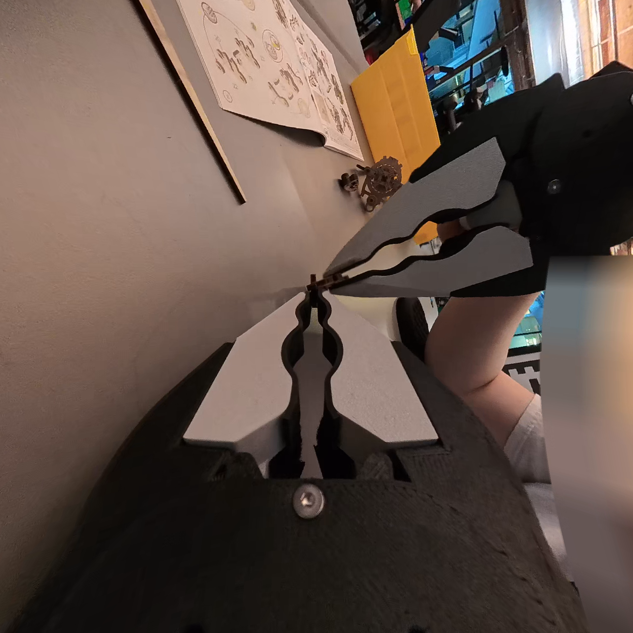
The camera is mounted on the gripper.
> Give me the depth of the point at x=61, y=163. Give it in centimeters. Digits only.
8.3
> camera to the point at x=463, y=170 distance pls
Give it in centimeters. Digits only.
12.7
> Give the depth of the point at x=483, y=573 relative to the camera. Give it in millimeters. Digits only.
42
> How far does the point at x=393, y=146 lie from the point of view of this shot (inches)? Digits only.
17.3
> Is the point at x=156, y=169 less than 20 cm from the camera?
yes
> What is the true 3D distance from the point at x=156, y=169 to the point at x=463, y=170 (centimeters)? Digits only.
13.8
